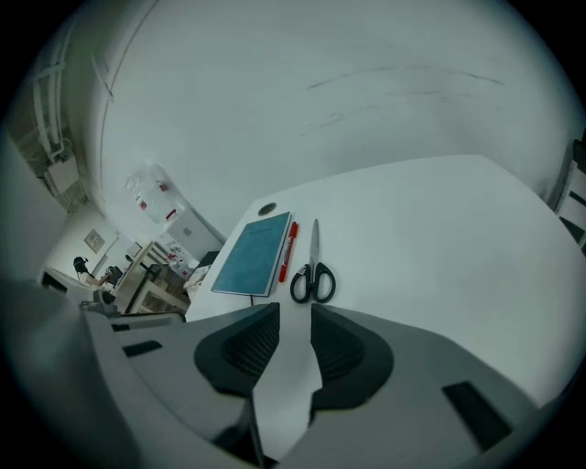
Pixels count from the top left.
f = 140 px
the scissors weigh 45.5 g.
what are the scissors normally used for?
they're used for cutting things like paper.

Estimate how far from the lens the scissors at (313, 274) is. Report lengths in centimeters. Use a full sentence.
Seen from the camera, the scissors at (313, 274) lie at a depth of 20.8 centimetres.

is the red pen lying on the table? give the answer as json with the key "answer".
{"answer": "yes"}

How far from the camera would you say the teal notebook at (255, 255) is, in centimeters? Use a full sentence.
The teal notebook at (255, 255) lies at roughly 28.2 centimetres from the camera.

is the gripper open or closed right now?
the gripper is open, with a gap between its fingers.

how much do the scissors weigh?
45.5 g

